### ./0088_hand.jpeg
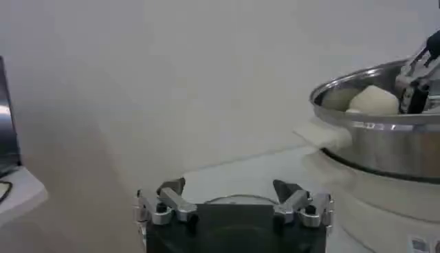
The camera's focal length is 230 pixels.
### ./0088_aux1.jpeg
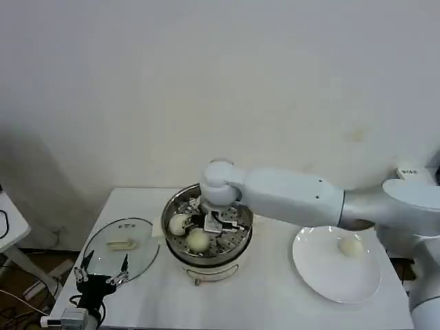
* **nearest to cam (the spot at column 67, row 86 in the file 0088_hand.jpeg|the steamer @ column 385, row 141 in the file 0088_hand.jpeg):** steamer @ column 385, row 141 in the file 0088_hand.jpeg
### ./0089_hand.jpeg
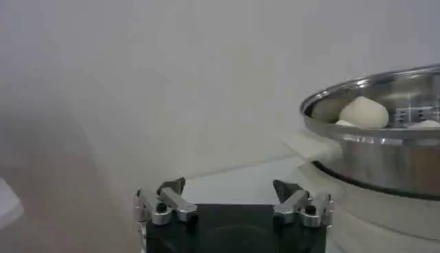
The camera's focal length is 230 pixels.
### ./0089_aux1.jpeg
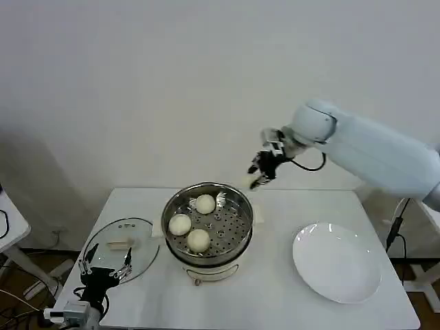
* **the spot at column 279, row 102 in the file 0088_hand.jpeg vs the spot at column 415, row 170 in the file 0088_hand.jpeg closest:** spot at column 415, row 170 in the file 0088_hand.jpeg
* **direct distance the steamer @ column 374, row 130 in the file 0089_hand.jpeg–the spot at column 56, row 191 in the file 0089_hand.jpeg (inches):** 36.1
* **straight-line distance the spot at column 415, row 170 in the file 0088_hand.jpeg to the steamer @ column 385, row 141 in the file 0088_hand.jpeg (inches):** 1.4
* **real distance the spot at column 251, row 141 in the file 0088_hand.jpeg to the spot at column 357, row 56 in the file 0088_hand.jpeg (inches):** 14.3
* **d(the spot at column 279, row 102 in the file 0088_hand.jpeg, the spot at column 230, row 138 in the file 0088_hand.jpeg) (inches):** 7.1
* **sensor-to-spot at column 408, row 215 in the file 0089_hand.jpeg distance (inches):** 9.1
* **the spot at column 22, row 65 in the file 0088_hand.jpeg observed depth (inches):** 25.8
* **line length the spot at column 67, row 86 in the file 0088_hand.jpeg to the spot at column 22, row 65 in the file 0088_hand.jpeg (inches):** 5.2
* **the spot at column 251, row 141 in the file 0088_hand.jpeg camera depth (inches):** 27.4
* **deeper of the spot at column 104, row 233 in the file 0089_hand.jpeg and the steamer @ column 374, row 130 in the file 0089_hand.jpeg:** spot at column 104, row 233 in the file 0089_hand.jpeg
